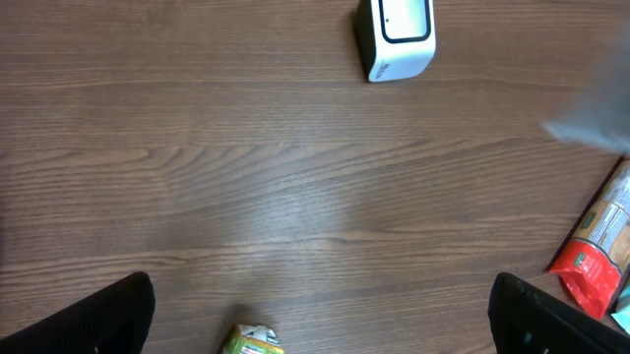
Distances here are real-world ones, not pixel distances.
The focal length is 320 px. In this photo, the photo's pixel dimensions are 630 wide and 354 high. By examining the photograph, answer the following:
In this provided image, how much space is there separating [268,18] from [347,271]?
36.4cm

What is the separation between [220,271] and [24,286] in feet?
0.66

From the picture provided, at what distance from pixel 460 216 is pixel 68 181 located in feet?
1.63

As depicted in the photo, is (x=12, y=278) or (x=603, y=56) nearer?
(x=12, y=278)

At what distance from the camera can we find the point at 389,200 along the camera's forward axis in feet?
1.43

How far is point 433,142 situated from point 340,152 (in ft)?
0.47

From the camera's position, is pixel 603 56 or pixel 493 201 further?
pixel 603 56

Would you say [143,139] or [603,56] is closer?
[143,139]

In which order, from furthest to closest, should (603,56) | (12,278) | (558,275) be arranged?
1. (603,56)
2. (558,275)
3. (12,278)

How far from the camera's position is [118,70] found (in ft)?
1.30

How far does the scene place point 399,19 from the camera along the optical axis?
1.324 ft

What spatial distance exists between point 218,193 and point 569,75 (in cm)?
60.8

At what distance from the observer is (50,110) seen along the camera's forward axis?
371 mm

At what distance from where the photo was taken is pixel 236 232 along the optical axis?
38.7 centimetres

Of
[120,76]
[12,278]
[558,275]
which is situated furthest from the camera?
[558,275]

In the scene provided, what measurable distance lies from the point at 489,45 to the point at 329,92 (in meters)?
0.29

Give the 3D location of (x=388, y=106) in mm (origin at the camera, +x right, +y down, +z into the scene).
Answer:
(103, -102, 461)

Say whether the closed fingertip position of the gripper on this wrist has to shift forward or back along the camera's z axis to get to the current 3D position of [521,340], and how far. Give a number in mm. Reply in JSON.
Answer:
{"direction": "back", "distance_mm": 19}

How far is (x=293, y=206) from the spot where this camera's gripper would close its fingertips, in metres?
0.31

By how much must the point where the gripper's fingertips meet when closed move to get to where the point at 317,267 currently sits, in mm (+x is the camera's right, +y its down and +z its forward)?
(1, 79, 303)

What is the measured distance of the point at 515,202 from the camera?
474mm

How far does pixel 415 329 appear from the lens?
408mm

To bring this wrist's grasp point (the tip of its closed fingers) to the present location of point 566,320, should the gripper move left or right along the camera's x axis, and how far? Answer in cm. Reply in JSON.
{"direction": "right", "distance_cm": 5.1}

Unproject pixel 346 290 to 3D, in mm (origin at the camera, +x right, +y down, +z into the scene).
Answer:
(36, 141, 400)

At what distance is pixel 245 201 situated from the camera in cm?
39.6

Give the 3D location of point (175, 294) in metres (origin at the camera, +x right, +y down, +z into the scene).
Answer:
(-0.161, 0.133, 0.361)

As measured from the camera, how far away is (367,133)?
1.465ft
